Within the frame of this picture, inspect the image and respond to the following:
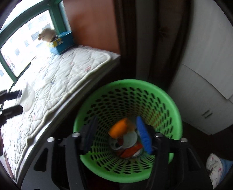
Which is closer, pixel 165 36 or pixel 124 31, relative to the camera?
pixel 124 31

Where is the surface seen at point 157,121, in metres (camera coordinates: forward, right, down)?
(0.278, 0.140, 0.094)

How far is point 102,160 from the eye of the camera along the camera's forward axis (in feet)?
0.638

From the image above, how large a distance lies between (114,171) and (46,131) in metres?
0.197

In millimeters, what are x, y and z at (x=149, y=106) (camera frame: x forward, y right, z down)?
(294, 112, 43)

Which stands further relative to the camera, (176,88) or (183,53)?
(176,88)

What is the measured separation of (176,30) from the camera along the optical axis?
0.994ft

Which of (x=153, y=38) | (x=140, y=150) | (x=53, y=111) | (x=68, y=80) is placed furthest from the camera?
(x=153, y=38)

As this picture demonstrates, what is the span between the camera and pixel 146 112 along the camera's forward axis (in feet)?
1.088

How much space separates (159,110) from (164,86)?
50.0cm

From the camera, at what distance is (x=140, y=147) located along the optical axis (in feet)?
1.035

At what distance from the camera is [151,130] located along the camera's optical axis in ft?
0.274

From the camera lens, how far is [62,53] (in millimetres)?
375

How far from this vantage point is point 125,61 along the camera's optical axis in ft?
0.997

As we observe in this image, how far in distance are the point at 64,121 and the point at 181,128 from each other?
30.0 cm

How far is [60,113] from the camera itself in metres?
0.191

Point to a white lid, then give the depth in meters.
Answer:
(130, 138), 0.342 meters

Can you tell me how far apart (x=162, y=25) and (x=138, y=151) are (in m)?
0.606
